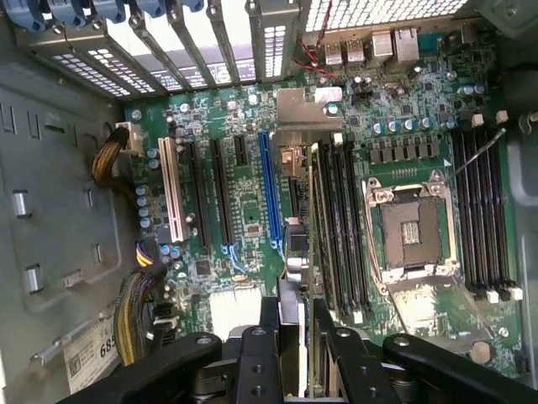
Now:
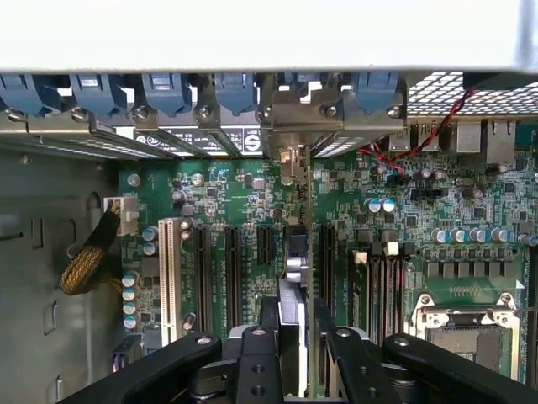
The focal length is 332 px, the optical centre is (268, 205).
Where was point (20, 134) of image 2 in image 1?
[61, 43]
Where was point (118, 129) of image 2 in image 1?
[121, 43]
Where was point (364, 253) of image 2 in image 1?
[316, 144]
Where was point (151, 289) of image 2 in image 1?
[159, 197]
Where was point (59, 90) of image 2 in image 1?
[84, 10]
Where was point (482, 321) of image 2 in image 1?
[421, 194]
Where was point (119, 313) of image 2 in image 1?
[136, 220]
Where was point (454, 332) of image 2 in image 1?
[399, 205]
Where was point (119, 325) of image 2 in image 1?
[138, 227]
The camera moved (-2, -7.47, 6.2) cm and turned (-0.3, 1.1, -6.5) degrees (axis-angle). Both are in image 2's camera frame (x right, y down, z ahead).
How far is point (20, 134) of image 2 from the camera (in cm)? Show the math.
In image 1: (61, 43)
Lens distortion: small
With the camera's turn undone = (61, 43) rotated by (0.3, -1.1, 6.5) degrees = (72, 16)
Disparity in y = 16 − 134 = -118 px
Pixels from centre = 16 − 205 = -189 px
Depth = (focal length × move down − pixels from centre × move ahead) ÷ disparity = (332 × (-7.47) − (-189) × 6.2) ÷ (-118) = (-2480.04 − (-1171.8)) ÷ (-118) = -1308.24 ÷ (-118) = 11.1 cm
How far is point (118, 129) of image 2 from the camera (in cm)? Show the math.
In image 1: (121, 43)
Lens distortion: small
With the camera's turn undone = (121, 43) rotated by (0.3, -1.1, 6.5) degrees = (133, 23)
Disparity in y = 23 − 129 = -106 px
Pixels from centre = 23 − 205 = -182 px
Depth = (focal length × move down − pixels from centre × move ahead) ÷ disparity = (332 × (-7.47) − (-182) × 6.2) ÷ (-106) = (-2480.04 − (-1128.4)) ÷ (-106) = -1351.64 ÷ (-106) = 12.8 cm
